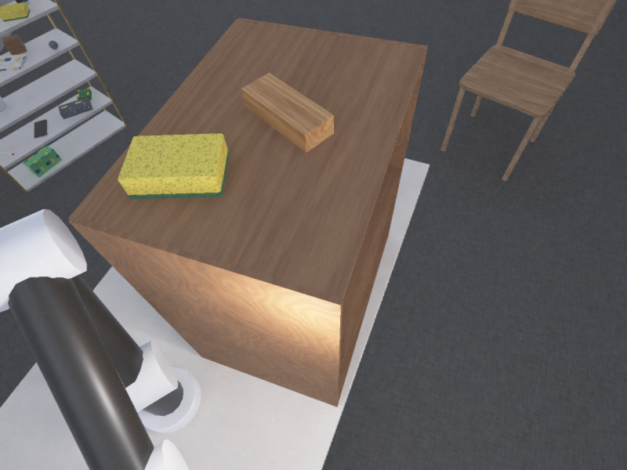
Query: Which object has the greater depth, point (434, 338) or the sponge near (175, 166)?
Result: Ranking point (434, 338) and the sponge near (175, 166) by depth, the farther comes out as point (434, 338).
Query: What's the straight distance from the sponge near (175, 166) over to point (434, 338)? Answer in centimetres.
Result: The distance of the sponge near (175, 166) from point (434, 338) is about 154.7 cm.
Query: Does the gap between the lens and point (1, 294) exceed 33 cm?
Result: yes
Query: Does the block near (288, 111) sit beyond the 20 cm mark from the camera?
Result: yes
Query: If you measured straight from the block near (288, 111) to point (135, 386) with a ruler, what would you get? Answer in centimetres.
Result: The estimated distance from point (135, 386) to the block near (288, 111) is 47.5 cm.
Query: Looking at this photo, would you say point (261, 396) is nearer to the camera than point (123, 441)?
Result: no
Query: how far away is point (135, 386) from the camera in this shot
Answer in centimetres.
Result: In this image, the depth of point (135, 386) is roughly 60.3 cm.
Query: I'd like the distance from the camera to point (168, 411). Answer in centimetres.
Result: Measured from the camera, point (168, 411) is 72.5 cm away.
